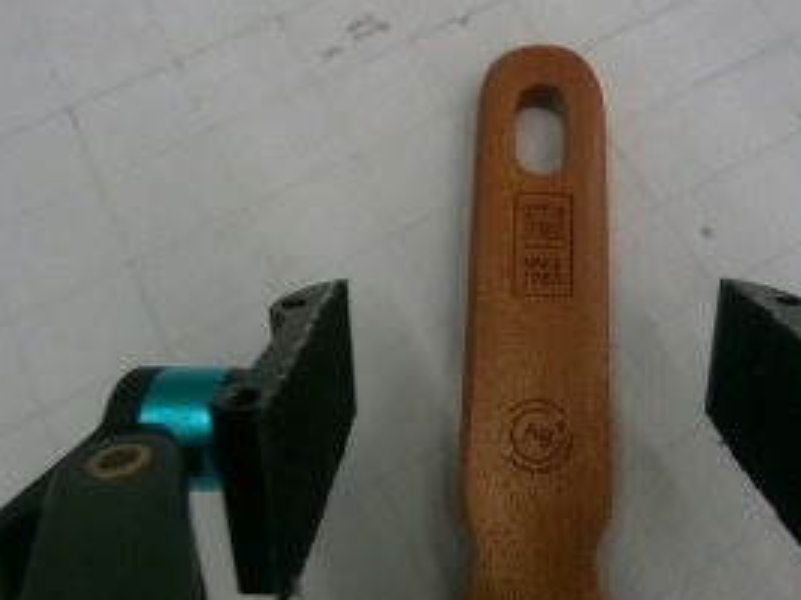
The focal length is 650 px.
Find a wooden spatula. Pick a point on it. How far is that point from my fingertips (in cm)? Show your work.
Where the fingertips would meet: at (516, 340), depth ≈ 11.2 cm
Wooden spatula: at (541, 316), depth ≈ 11.2 cm
Forward = object depth − fingertip depth = 11.2 − 11.2 = 0.0 cm
Right of the fingertips ≈ 0.4 cm
Down from the fingertips ≈ -0.4 cm
Distance = √(forward² + right² + down²) = √(0.0² + 0.4² + (-0.4)²) = 0.6 cm
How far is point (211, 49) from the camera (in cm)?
14.1
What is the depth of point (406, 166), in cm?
13.2
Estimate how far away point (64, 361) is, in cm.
12.0
